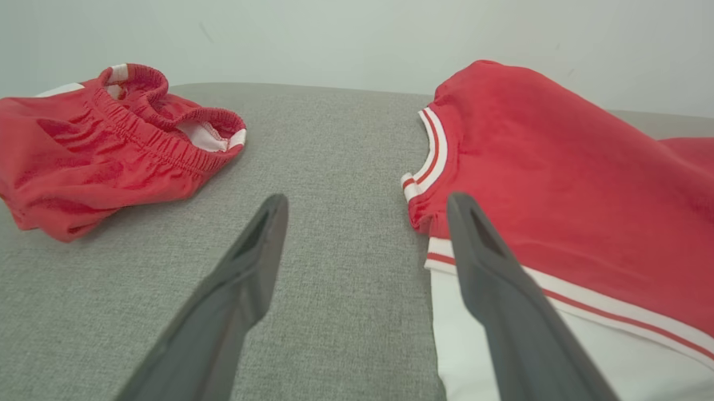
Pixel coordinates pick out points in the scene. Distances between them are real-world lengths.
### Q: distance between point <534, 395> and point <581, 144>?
Around 27.4 centimeters.

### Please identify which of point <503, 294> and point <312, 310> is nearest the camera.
I'd say point <503, 294>.

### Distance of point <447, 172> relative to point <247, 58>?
I'd say 47.5 centimeters.

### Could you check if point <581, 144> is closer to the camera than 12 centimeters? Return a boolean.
False

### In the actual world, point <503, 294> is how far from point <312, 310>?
Estimated: 15.0 centimeters.

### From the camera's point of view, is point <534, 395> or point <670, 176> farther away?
Farther: point <670, 176>

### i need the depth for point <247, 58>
About 63.7 centimeters from the camera.

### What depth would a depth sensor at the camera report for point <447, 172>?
Its depth is about 29.6 centimeters.

